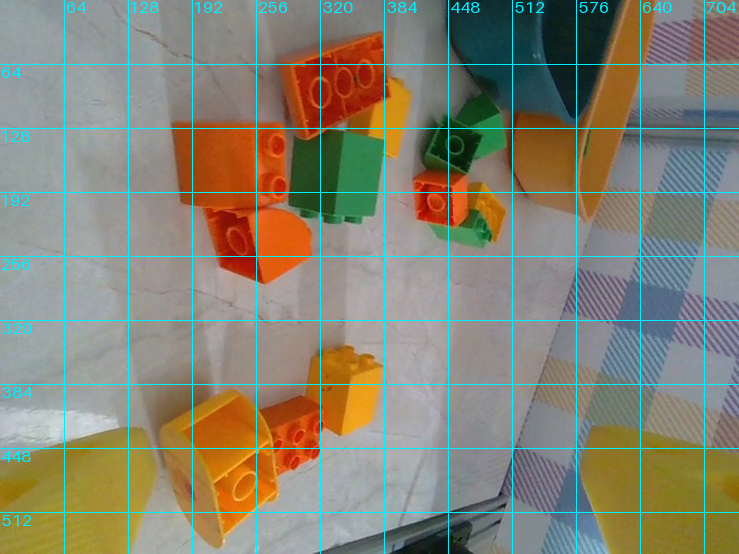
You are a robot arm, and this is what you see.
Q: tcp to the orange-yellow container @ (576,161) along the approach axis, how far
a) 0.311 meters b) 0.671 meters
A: a) 0.311 meters
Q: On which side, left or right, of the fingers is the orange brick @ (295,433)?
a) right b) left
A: b) left
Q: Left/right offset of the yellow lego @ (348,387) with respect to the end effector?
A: 0.009 meters left
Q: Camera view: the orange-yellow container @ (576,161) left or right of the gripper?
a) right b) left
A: a) right
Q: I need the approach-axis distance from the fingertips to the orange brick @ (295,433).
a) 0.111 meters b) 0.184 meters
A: a) 0.111 meters
